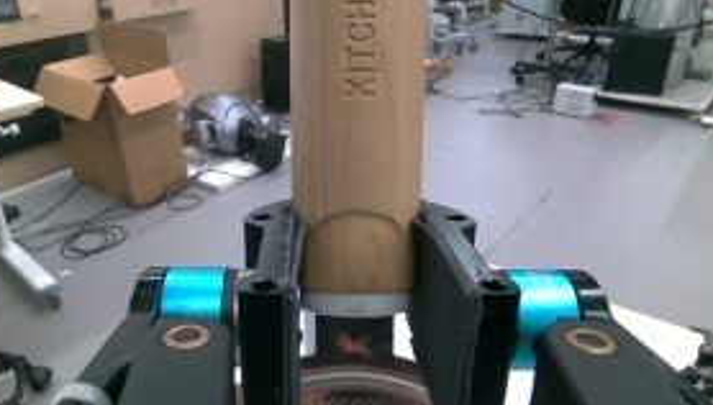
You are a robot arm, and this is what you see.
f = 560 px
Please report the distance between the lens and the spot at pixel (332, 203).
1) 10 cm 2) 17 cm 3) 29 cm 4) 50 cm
1
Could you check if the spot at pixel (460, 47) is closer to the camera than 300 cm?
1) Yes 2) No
2
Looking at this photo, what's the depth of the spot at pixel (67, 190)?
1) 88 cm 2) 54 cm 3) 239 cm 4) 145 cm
3
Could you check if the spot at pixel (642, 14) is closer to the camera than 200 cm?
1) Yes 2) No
2
